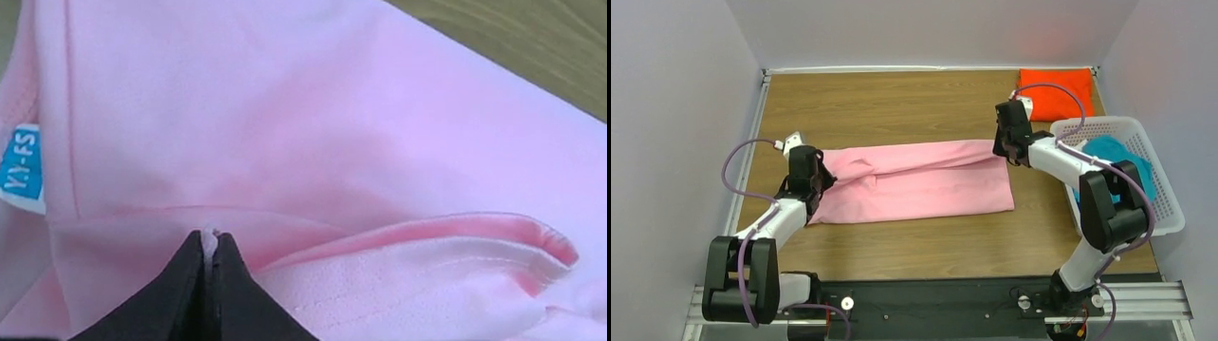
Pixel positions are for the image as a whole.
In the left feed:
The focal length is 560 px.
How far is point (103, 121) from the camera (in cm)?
16.5
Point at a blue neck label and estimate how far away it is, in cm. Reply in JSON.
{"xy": [19, 169], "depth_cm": 16.4}
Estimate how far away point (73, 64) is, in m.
0.16
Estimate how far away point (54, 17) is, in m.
0.16
